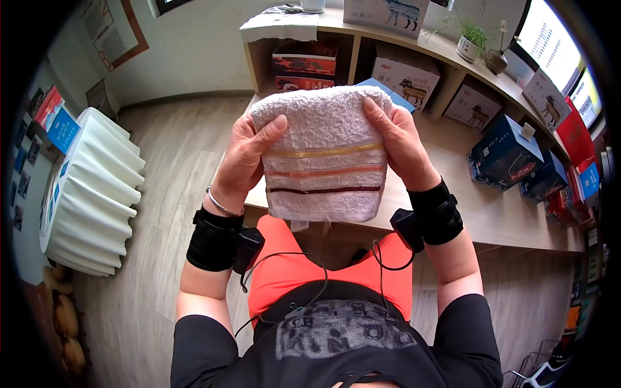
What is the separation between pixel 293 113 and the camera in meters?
0.195

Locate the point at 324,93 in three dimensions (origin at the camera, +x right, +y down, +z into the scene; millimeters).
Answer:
(12, -114, 195)

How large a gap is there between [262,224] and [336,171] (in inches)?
18.43

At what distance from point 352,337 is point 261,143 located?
0.266m

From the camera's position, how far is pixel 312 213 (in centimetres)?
27.4

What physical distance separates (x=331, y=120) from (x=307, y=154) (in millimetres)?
47

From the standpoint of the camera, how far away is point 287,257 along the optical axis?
0.532 meters

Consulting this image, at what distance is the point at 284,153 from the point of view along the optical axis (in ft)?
0.717

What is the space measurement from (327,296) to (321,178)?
27.5 centimetres

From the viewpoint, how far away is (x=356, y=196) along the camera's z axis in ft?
0.839

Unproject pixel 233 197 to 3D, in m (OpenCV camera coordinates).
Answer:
(-0.097, -0.002, 0.230)

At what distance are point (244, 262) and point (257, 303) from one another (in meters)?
0.265

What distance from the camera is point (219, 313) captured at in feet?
0.782

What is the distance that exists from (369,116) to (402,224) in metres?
0.150

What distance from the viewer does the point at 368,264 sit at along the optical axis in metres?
0.558

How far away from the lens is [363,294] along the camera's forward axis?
1.388 feet

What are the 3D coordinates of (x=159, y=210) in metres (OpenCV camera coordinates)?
(-1.138, 0.087, 1.144)

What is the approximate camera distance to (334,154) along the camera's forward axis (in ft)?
0.757
